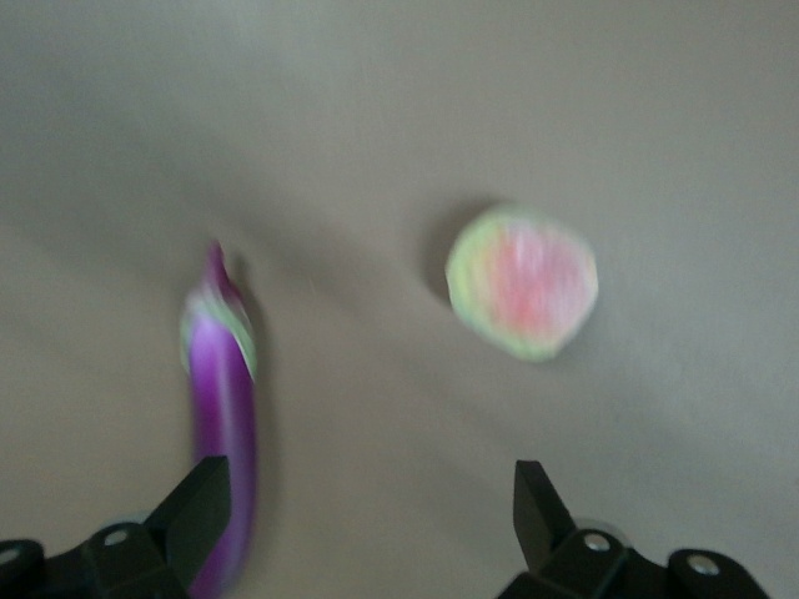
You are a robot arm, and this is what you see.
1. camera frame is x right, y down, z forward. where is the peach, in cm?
(5.6, -1.0, 22.7)
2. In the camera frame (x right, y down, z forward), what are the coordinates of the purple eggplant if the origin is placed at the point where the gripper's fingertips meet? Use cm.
(-9.0, 0.6, 10.9)
